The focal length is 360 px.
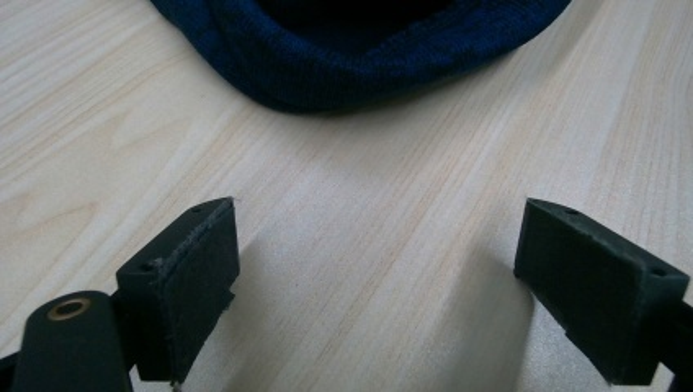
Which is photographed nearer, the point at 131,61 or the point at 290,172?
the point at 290,172

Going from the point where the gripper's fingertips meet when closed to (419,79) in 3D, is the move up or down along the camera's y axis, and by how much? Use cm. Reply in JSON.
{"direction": "up", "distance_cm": 4.8}

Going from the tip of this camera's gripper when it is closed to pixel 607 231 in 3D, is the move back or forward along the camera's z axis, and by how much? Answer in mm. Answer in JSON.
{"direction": "back", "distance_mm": 43}

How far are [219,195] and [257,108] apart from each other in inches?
1.47

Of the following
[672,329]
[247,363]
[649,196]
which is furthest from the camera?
[649,196]

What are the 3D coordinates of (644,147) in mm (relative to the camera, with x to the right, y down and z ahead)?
(107, -17, 127)

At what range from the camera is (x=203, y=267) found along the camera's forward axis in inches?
2.79

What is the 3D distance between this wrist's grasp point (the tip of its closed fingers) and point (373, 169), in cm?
1.8

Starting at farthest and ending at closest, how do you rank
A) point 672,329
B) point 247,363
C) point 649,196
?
point 649,196 → point 247,363 → point 672,329

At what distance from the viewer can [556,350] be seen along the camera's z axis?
95mm

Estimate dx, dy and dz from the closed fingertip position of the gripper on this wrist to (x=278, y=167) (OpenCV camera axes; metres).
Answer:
(-0.033, -0.017, 0.007)

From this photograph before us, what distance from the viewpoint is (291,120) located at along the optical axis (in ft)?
0.43

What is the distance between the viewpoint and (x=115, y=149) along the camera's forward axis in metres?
0.12

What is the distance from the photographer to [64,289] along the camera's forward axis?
0.10 m

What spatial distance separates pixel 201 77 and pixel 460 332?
0.13 m

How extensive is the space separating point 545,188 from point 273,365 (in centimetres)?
10.1

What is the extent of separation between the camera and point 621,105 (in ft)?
0.45

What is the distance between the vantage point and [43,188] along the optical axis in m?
0.12

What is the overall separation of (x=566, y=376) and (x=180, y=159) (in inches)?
5.23

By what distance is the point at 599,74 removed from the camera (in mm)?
144

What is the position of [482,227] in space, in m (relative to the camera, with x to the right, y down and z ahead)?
(0.043, 0.010, 0.111)

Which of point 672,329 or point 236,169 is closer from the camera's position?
point 672,329

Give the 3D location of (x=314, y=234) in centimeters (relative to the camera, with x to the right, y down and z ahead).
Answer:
(-1.0, 1.2, 11.0)

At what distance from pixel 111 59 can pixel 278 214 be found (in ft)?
0.34

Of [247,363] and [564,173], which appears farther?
[564,173]

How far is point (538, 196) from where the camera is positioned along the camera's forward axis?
11.7 cm
